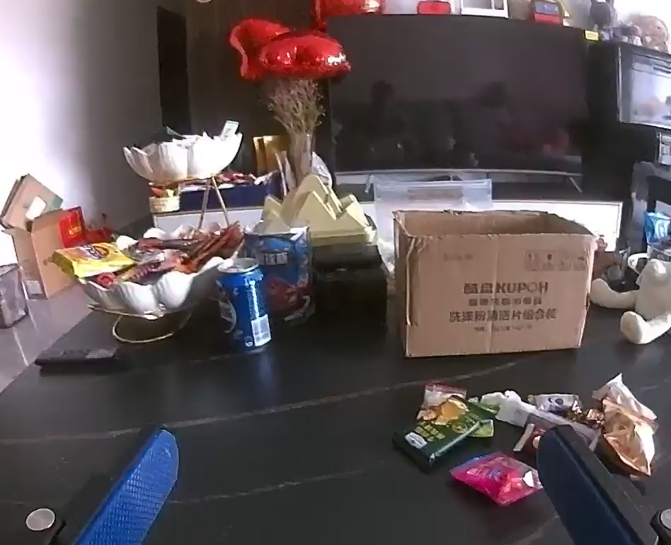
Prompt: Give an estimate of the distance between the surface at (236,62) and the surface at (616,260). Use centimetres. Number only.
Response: 175.1

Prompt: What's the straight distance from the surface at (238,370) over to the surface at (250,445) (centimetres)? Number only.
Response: 14.2

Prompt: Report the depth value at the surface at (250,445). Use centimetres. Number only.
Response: 38.7

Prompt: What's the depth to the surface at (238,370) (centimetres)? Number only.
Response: 51.6

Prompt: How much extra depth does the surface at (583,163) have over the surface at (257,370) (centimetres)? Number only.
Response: 123.8

